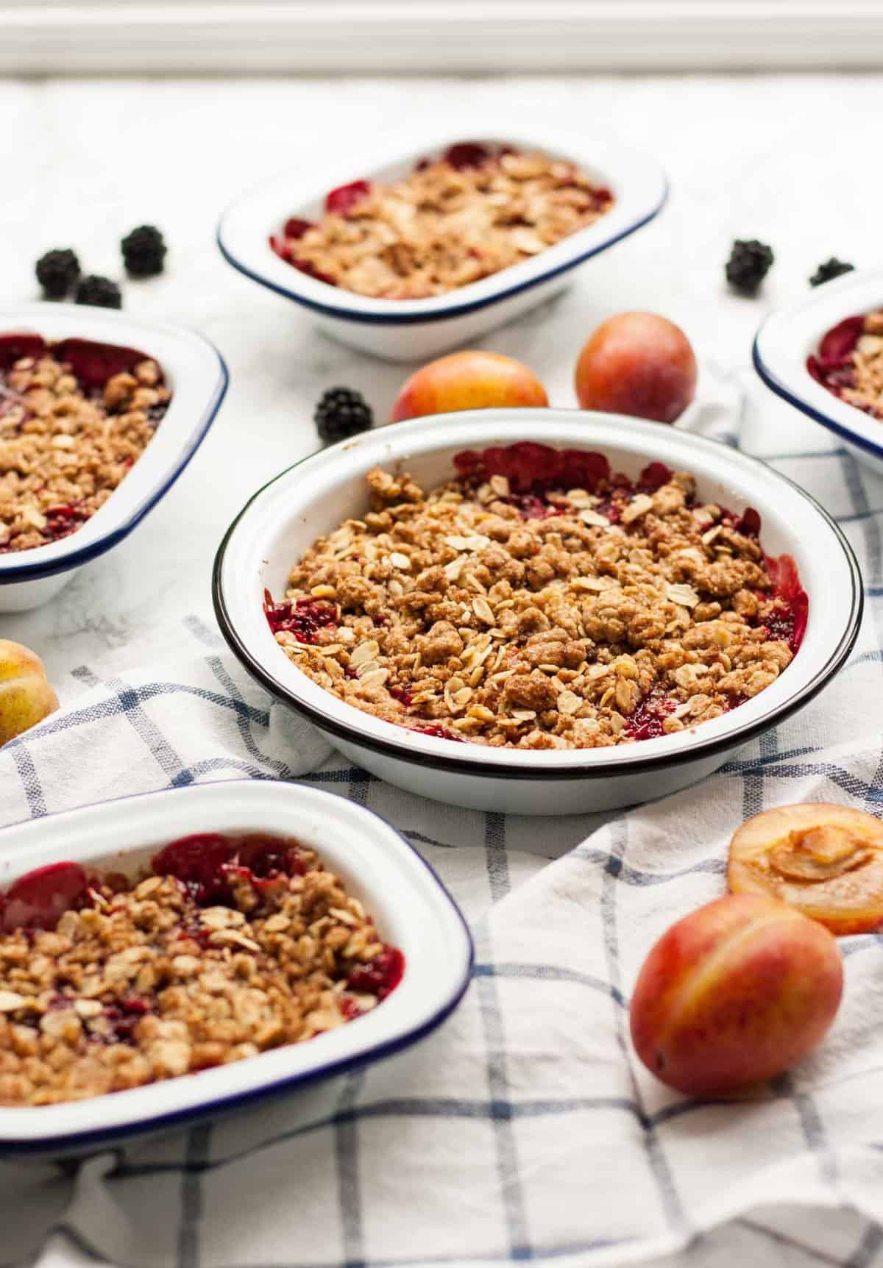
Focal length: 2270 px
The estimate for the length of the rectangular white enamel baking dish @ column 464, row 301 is 0.166 m.
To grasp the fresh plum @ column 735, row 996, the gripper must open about 0.047 m.
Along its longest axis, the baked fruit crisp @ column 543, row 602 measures 0.170 m.
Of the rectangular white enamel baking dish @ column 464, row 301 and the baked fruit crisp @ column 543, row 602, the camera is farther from the rectangular white enamel baking dish.
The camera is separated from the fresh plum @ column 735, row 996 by 0.582 m.
